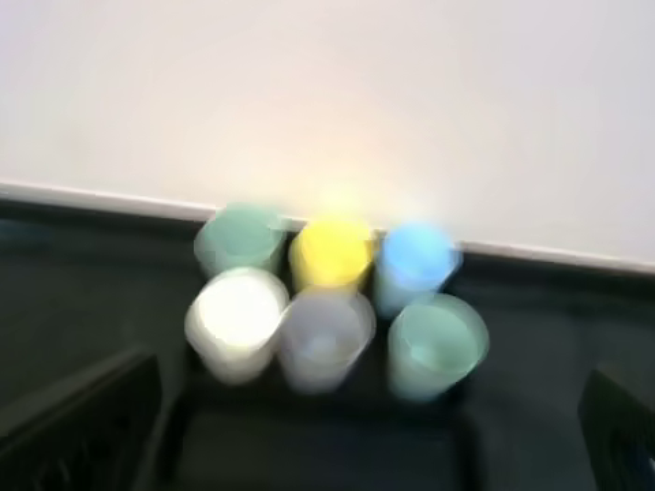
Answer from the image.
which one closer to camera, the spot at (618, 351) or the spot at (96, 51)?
spot at (96, 51)

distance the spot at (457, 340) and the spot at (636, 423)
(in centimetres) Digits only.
31.6

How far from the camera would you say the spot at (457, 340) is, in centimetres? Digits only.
38.2

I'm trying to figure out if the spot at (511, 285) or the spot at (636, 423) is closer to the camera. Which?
spot at (636, 423)

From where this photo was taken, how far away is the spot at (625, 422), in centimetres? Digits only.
7.9

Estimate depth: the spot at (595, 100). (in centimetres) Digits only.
34.7

